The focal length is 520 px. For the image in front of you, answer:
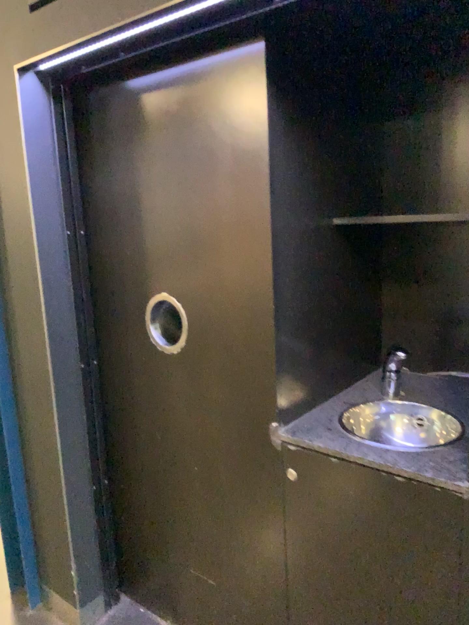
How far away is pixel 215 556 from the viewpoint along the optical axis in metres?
1.64

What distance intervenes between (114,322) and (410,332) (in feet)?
3.34

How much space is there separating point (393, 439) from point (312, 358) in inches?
12.6

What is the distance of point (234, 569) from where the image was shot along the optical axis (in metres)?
1.59

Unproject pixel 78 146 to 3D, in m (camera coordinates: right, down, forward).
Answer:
(-0.51, -0.52, 1.72)

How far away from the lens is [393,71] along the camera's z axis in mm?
1596

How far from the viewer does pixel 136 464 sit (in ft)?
5.95

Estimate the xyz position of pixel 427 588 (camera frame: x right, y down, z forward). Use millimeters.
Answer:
(443, 645, 1192)

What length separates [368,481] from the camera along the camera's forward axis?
125 centimetres

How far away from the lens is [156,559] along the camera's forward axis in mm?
1832

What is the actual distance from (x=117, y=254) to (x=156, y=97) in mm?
504

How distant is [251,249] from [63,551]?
1.28m

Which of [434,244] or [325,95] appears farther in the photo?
[434,244]

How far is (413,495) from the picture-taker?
3.86 ft

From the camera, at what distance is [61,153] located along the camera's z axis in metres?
1.61

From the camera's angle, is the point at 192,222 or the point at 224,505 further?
the point at 224,505

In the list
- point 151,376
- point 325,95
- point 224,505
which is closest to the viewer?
point 325,95

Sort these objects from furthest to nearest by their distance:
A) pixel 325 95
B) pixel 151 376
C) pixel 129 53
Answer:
pixel 151 376, pixel 325 95, pixel 129 53

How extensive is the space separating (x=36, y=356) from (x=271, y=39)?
121cm

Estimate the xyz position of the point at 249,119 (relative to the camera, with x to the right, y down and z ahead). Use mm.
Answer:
(39, -458, 1285)

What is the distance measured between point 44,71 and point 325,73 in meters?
0.80

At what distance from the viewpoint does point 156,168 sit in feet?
4.99

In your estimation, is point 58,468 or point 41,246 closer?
point 41,246
